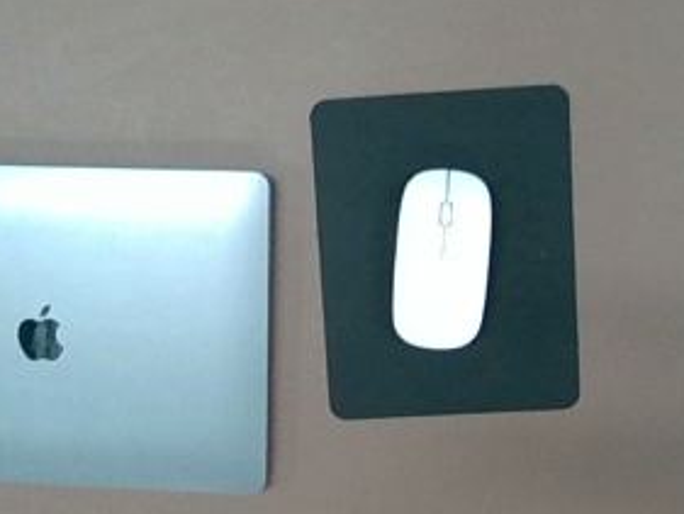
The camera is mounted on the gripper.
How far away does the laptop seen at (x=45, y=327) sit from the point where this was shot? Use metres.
About 0.626m
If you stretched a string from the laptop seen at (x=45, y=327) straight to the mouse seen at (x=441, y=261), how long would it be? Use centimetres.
About 26.4cm
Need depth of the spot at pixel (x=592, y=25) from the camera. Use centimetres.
About 59.4cm
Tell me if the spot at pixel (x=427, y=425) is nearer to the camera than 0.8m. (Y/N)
Y
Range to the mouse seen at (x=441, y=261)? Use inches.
About 23.3in
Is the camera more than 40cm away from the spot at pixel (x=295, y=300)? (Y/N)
Y
